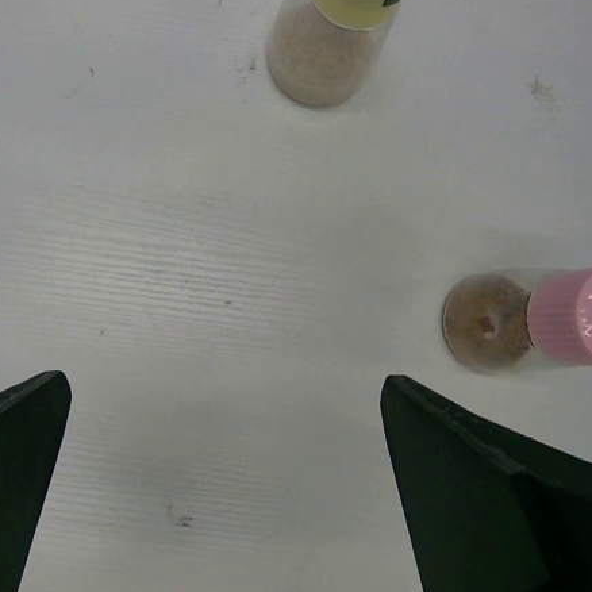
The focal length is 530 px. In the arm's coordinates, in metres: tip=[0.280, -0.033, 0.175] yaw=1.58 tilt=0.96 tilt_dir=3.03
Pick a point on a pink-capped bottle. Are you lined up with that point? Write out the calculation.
Pink-capped bottle: at (581, 319)
Where the gripper would land if lowered straight down: (191, 371)
Gap right in the picture ≈ 0.163 m
Gap up in the picture ≈ 0.024 m
Picture right, in the arm's axes = (cos(yaw), sin(yaw)) = (cos(1.58), sin(1.58)) = (-0.009, 1.000)
Picture up, in the arm's axes = (-sin(yaw), cos(yaw)) = (-1.000, -0.009)
Move = gap right * picture right + gap up * picture up = 0.163 * (-0.009, 1.000) + 0.024 * (-1.000, -0.009) = (-0.025, 0.163) m
New position = tip + move = (0.280, -0.033) + (-0.025, 0.163) = (0.255, 0.130) m
Distance to move = sqrt((-0.025)^2 + 0.163^2) = 0.165 m
Lined up (within 0.02 m)? 0.165 >= 0.02, so no
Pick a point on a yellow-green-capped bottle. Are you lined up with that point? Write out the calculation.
Yellow-green-capped bottle: at (335, 45)
Where the gripper would land if lowered straight down: (191, 371)
Gap right in the picture ≈ 0.068 m
Gap up in the picture ≈ 0.166 m
Picture right, in the arm's axes = (cos(yaw), sin(yaw)) = (cos(1.58), sin(1.58)) = (-0.009, 1.000)
Picture up, in the arm's axes = (-sin(yaw), cos(yaw)) = (-1.000, -0.009)
Move = gap right * picture right + gap up * picture up = 0.068 * (-0.009, 1.000) + 0.166 * (-1.000, -0.009) = (-0.167, 0.067) m
New position = tip + move = (0.280, -0.033) + (-0.167, 0.067) = (0.113, 0.034) m
Distance to move = sqrt((-0.167)^2 + 0.067^2) = 0.180 m
Lined up (within 0.02 m)? 0.180 >= 0.02, so no
